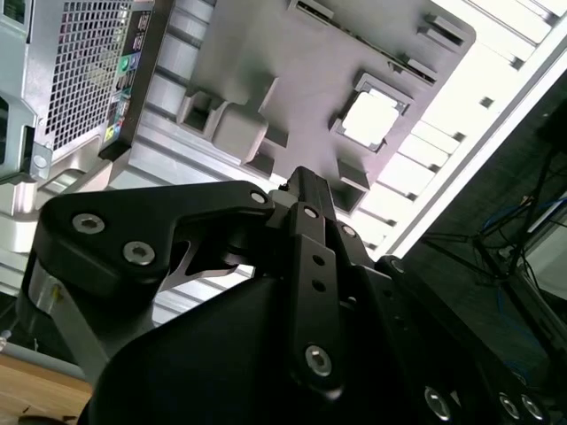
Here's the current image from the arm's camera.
The cpu seen at <370, 118> sits 33 centimetres from the camera.
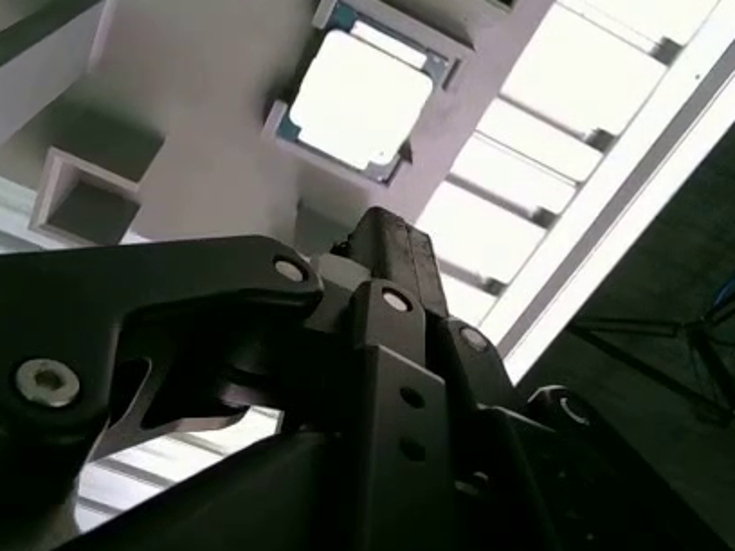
The point at <94, 54> sits 27 centimetres from the camera.
